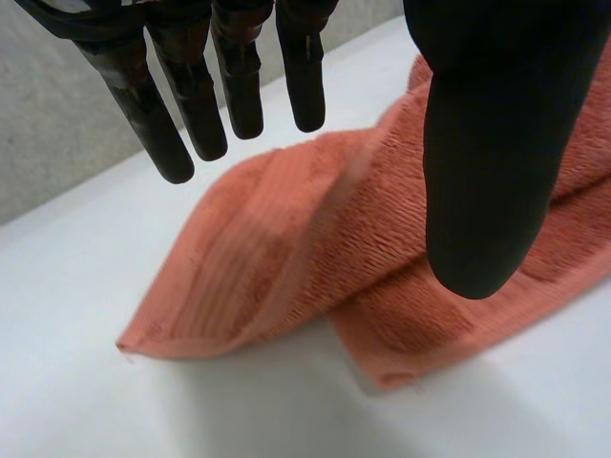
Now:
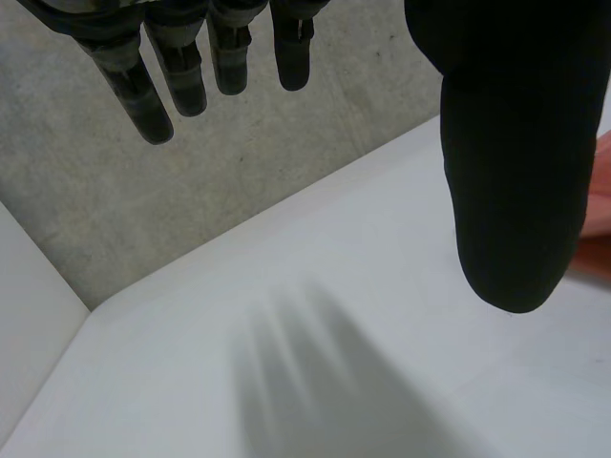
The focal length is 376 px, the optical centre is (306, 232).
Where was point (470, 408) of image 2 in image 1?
[155, 378]
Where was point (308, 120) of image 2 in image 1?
[97, 97]
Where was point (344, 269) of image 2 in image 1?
[101, 256]
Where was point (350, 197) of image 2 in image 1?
[138, 180]
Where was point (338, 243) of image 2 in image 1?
[107, 230]
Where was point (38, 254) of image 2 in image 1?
out of view
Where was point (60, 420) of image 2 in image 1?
out of view
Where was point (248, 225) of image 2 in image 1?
[27, 218]
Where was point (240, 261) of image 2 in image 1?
[0, 261]
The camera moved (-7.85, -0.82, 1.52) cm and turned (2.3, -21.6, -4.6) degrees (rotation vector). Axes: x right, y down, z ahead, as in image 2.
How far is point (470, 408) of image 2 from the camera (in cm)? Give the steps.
In image 1: (155, 378)
Lens distortion: small
Without the rotation = (155, 378) rotated by (-2.3, 21.6, 4.6) degrees = (292, 377)
Disparity in x = 292 - 470 = -178 px
Pixels from centre = 292 - 306 = -14 px
Depth = (focal length * move right - pixels from centre * move ahead) / disparity = (376 * (-7.85) - (-14) * 1.52) / (-178) = (-2951.6 - (-21.28)) / (-178) = -2930.32 / (-178) = 16.5 cm
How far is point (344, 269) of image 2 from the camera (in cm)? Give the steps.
In image 1: (101, 256)
Lens distortion: small
Without the rotation = (101, 256) rotated by (-2.3, 21.6, 4.6) degrees = (258, 258)
Disparity in x = 258 - 344 = -86 px
Pixels from centre = 258 - 306 = -48 px
Depth = (focal length * move right - pixels from centre * move ahead) / disparity = (376 * (-7.85) - (-48) * 1.52) / (-86) = (-2951.6 - (-72.96)) / (-86) = -2878.64 / (-86) = 33.5 cm
